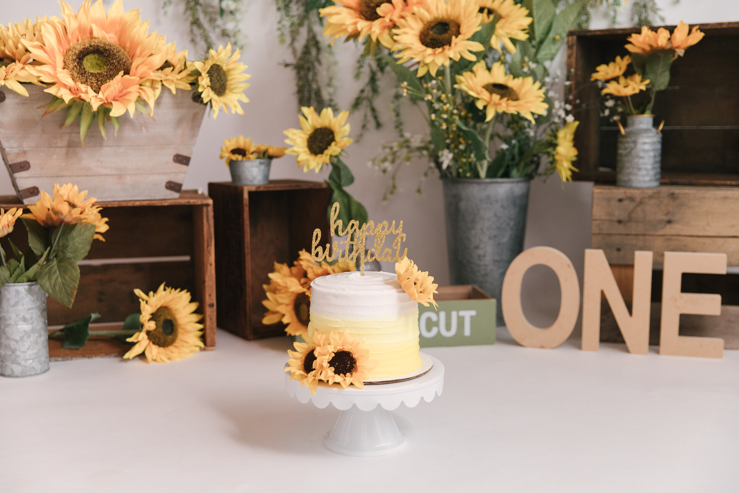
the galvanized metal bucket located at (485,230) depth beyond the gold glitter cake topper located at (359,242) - 0.61 m.
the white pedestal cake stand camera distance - 1.35 m.
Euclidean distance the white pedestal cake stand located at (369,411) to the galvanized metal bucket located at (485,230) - 0.73 m.
